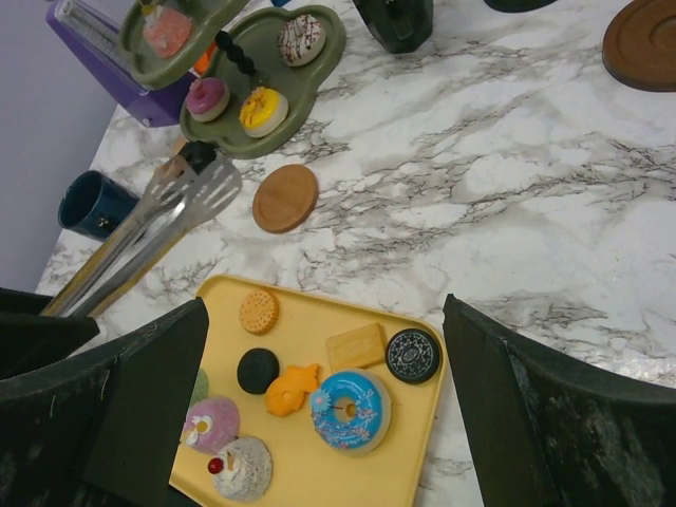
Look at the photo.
Question: If a robot sorting these two by position mixed up its rule and ordered them left-to-right instead of right-to-left, which comes first, the pink sprinkled sweet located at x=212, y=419 or the blue doughnut?
Answer: the pink sprinkled sweet

Question: To pass between the pink sprinkled sweet and the blue doughnut without going around either, which side of the blue doughnut should the fingers skim past, left or right?
Answer: left

